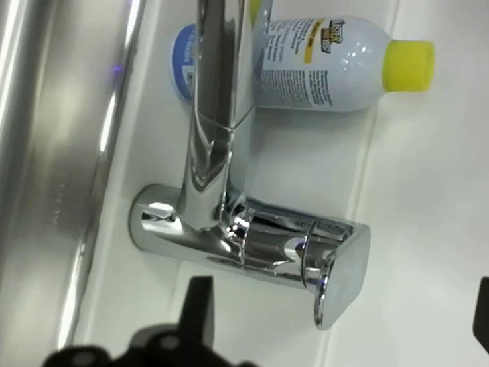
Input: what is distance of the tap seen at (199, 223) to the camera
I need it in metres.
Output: 0.350
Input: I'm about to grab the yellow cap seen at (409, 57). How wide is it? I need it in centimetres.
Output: 3.4
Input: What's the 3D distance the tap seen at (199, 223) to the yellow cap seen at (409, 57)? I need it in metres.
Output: 0.183
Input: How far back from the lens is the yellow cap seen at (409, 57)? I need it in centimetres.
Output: 32.9
